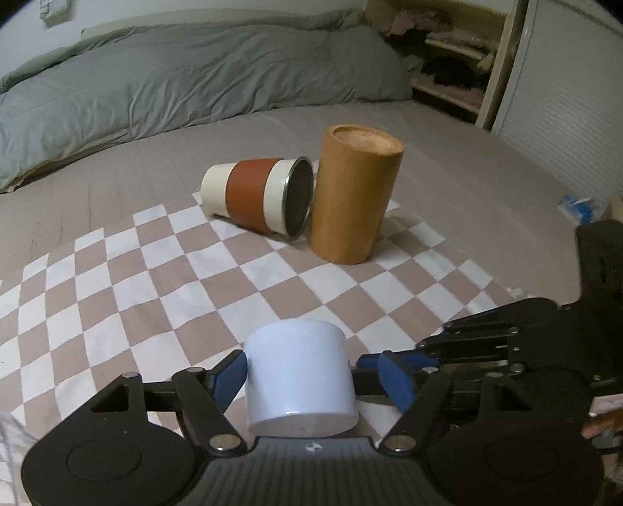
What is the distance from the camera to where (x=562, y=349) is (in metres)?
0.11

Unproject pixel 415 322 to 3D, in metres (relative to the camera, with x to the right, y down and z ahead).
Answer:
(0.091, 0.059, 0.244)

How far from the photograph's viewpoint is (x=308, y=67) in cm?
96.8

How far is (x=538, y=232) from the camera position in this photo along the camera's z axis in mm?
541

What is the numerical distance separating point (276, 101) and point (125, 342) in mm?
942

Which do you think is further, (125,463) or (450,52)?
(450,52)

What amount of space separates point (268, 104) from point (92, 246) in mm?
820

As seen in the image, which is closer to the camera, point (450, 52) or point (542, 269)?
point (542, 269)

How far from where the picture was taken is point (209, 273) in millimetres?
259

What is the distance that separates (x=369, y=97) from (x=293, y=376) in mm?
1253

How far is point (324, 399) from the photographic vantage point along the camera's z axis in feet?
0.39

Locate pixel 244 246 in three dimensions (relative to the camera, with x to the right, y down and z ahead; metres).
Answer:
(-0.066, -0.007, 0.289)

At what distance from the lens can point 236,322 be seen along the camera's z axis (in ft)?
0.74

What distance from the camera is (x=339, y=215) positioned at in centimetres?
25.5

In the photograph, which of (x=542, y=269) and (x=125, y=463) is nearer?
(x=125, y=463)

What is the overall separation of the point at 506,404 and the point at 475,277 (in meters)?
0.27

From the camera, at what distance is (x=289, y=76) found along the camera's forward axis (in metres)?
0.93

